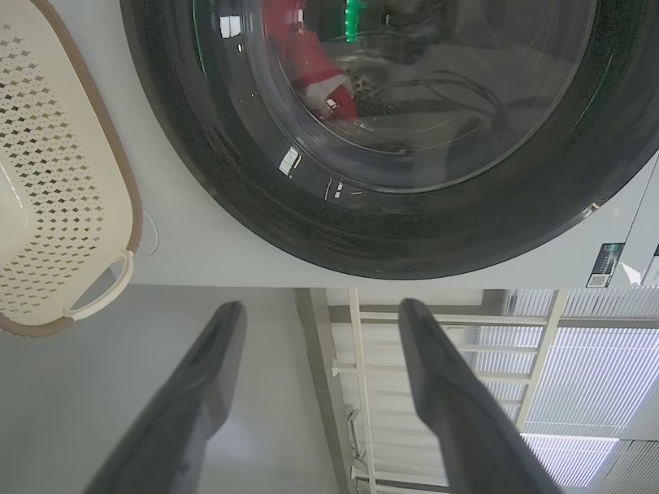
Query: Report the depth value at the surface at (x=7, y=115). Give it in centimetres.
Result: 43.8 cm
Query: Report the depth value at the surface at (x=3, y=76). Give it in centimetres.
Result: 41.3 cm
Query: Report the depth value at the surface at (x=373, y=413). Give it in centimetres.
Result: 221.5 cm
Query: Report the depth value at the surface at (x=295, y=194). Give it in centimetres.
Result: 43.9 cm
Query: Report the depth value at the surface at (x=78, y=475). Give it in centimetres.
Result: 54.3 cm
